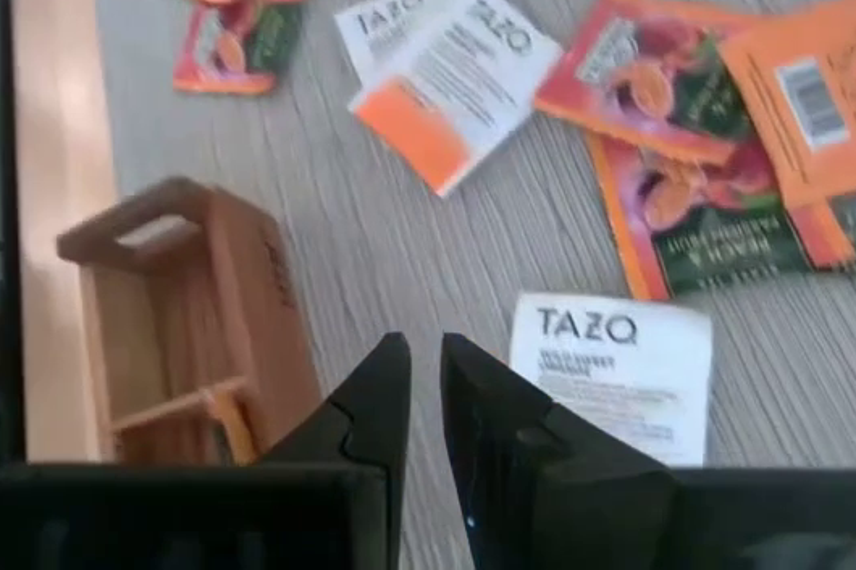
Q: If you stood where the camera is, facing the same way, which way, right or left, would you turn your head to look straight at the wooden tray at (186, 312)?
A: Left
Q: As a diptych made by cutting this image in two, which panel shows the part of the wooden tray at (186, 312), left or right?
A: Left
